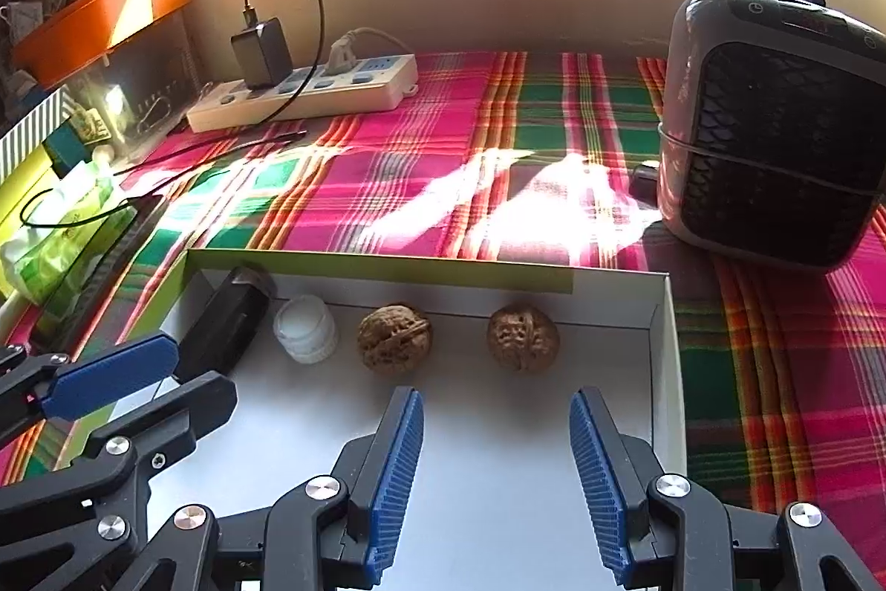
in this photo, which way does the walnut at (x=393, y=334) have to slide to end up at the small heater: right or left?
right
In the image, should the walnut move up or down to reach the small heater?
up
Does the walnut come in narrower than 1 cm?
no
